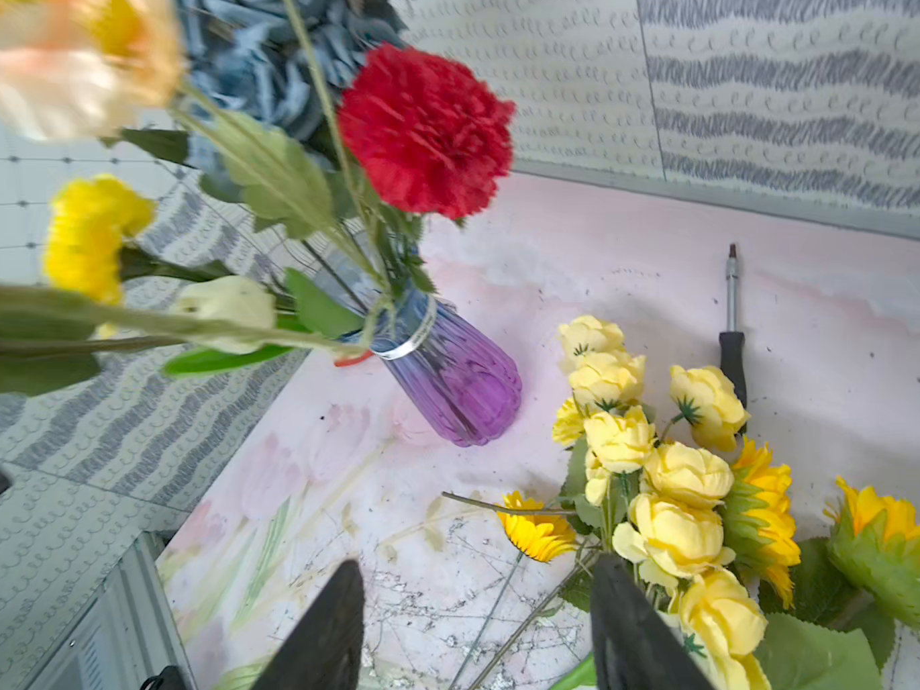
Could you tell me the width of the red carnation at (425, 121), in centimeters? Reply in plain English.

The breadth of the red carnation at (425, 121) is about 7.2 cm.

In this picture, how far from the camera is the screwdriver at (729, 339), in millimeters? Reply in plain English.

In camera coordinates, the screwdriver at (729, 339) has a depth of 391 mm.

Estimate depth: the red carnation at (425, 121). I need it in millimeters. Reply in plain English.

The depth of the red carnation at (425, 121) is 176 mm.

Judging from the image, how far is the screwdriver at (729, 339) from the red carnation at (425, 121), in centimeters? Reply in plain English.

Measured in 3D, the distance from the screwdriver at (729, 339) to the red carnation at (425, 121) is 33.5 cm.

